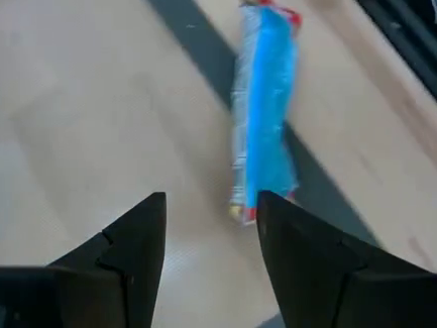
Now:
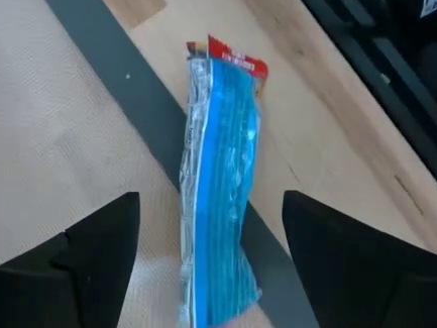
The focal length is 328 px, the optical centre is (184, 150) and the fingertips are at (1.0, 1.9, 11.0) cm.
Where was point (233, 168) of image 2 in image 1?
[277, 86]
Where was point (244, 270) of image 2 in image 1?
[286, 163]
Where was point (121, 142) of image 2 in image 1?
[185, 76]
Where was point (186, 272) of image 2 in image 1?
[241, 161]
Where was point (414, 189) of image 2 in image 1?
[419, 110]
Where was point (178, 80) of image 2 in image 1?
[231, 26]
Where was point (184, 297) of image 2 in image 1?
[240, 179]
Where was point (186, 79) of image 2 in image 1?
[238, 24]
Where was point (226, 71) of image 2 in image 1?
[270, 15]
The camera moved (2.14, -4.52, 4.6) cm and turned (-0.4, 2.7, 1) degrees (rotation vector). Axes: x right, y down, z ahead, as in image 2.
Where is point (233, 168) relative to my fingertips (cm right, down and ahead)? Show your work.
In image 1: (277, 86)
Lens distortion: small
Corrected for the turn = (277, 86) rotated by (0.4, -2.7, -1) degrees = (259, 83)
Shift in y = 83 - 168 = -85 px
Pixels from centre = 83 - 150 = -67 px
Depth = (focal length · move down - pixels from centre · move ahead) / shift = (328 · (-4.52) - (-67) · 4.6) / (-85) = (-1482.56 - (-308.2)) / (-85) = -1174.36 / (-85) = 13.8 cm
Right of the camera = (x - centre x) · depth / focal length = (233 - 184) · 13.8 / 328 = 2.1 cm
Down from the camera = (y - centre y) · depth / focal length = (168 - 150) · 13.8 / 328 = 0.8 cm
Offset = (right, down, depth) - fingertips = (2.1, 0.8, 13.8) - (1.0, 1.9, 11.0) = (1.1, -1.1, 2.8) cm
Between the fingers? no
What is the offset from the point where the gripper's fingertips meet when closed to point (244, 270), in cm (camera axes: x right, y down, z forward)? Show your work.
In image 1: (286, 163)
Lens distortion: small
Corrected for the turn = (286, 163) rotated by (0.4, -2.7, -1) degrees = (269, 159)
Shift in y = 159 - 270 = -111 px
Pixels from centre = 159 - 150 = 9 px
Depth = (focal length · move down - pixels from centre · move ahead) / shift = (328 · (-4.52) - 9 · 4.6) / (-111) = (-1482.56 - 41.4) / (-111) = -1523.96 / (-111) = 13.7 cm
Right of the camera = (x - centre x) · depth / focal length = (244 - 184) · 13.7 / 328 = 2.5 cm
Down from the camera = (y - centre y) · depth / focal length = (270 - 150) · 13.7 / 328 = 5.0 cm
Offset = (right, down, depth) - fingertips = (2.5, 5.0, 13.7) - (1.0, 1.9, 11.0) = (1.5, 3.1, 2.7) cm
Between the fingers? no
